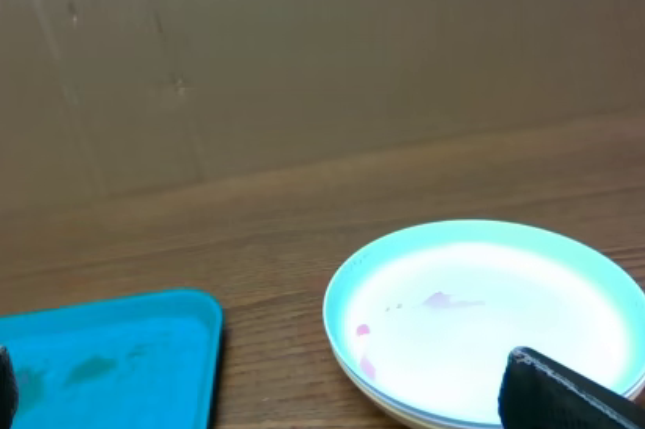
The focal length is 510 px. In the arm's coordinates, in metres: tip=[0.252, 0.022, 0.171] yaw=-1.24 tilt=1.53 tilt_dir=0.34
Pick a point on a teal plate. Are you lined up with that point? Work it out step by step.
Teal plate: at (459, 290)
Spot straight below the gripper: below the picture
Offset right in the picture: about 0.103 m
Offset up in the picture: about 0.215 m
Picture right, in the arm's axes = (cos(yaw), sin(yaw)) = (cos(-1.24), sin(-1.24)) = (0.325, -0.946)
Picture up, in the arm's axes = (-sin(yaw), cos(yaw)) = (0.946, 0.325)
Move = offset right * picture right + offset up * picture up = 0.103 * (0.325, -0.946) + 0.215 * (0.946, 0.325) = (0.237, -0.028) m
Target = tip + move = (0.252, 0.022) + (0.237, -0.028) = (0.489, -0.006) m
Length of the move = sqrt(0.237^2 + (-0.028)^2) = 0.239 m
Lined up (within 0.02 m)? 0.239 >= 0.02, so no
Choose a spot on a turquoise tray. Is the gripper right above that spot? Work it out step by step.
Turquoise tray: at (115, 359)
Spot straight below the gripper: below the picture
Offset right in the picture: about -0.152 m
Offset up in the picture: about 0.210 m
Picture right, in the arm's axes = (cos(yaw), sin(yaw)) = (cos(-1.24), sin(-1.24)) = (0.325, -0.946)
Picture up, in the arm's axes = (-sin(yaw), cos(yaw)) = (0.946, 0.325)
Move = offset right * picture right + offset up * picture up = -0.152 * (0.325, -0.946) + 0.210 * (0.946, 0.325) = (0.149, 0.212) m
Target = tip + move = (0.252, 0.022) + (0.149, 0.212) = (0.401, 0.234) m
Length of the move = sqrt(0.149^2 + 0.212^2) = 0.259 m
Lined up (within 0.02 m)? 0.259 >= 0.02, so no
